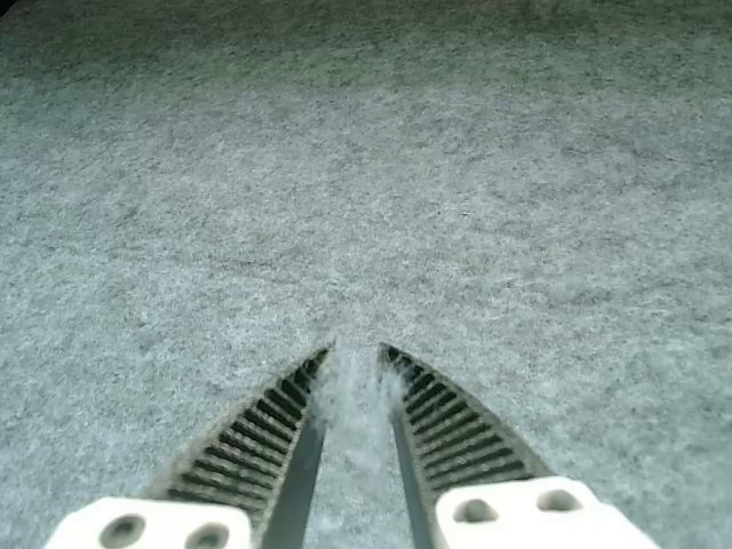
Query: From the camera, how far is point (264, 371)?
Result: Around 21.0 centimeters
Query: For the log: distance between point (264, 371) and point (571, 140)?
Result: Around 18.4 centimeters
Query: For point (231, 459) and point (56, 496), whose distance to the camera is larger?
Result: Point (56, 496)
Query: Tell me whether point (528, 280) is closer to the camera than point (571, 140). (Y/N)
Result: Y
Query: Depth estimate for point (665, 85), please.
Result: Around 26.8 centimeters
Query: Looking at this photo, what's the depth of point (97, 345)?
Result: Around 23.1 centimeters
